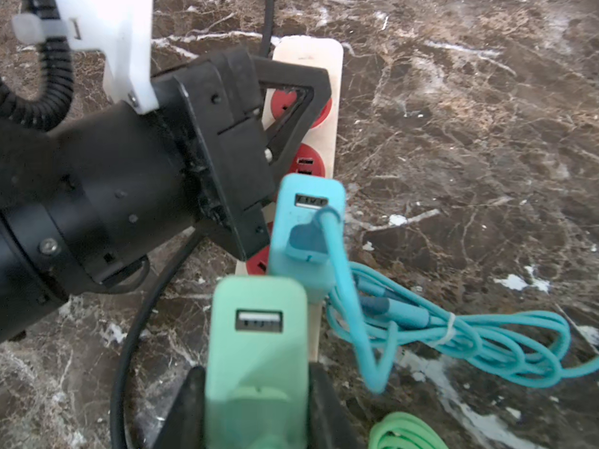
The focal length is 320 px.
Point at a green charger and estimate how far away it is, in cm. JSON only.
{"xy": [258, 334], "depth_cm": 8.0}
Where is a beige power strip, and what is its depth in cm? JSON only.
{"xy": [306, 51], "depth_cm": 21.1}
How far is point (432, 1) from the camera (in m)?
0.243
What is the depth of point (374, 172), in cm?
20.4
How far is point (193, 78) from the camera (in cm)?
9.5
